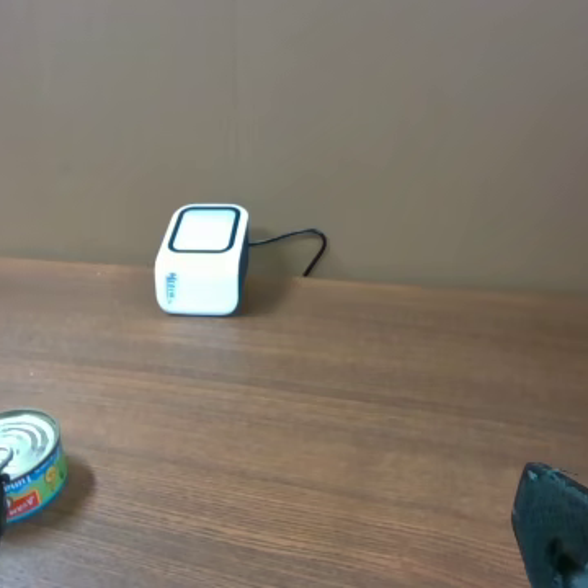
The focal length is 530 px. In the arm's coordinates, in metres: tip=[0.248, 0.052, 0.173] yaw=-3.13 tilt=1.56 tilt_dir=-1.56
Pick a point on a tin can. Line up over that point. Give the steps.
Tin can: at (12, 440)
Going straight down, the gripper lands: below the picture
Gap right in the picture: about -0.168 m
Gap up in the picture: about 0.198 m
Picture right, in the arm's axes = (cos(yaw), sin(yaw)) = (cos(-3.13), sin(-3.13)) = (-1.000, -0.012)
Picture up, in the arm's axes = (-sin(yaw), cos(yaw)) = (0.012, -1.000)
Move = gap right * picture right + gap up * picture up = -0.168 * (-1.000, -0.012) + 0.198 * (0.012, -1.000) = (0.170, -0.196) m
Goal = tip + move = (0.248, 0.052) + (0.170, -0.196) = (0.418, -0.144) m
Length of the move = sqrt(0.170^2 + (-0.196)^2) = 0.259 m
Lined up before moving (within 0.02 m)? 0.259 >= 0.02, so no
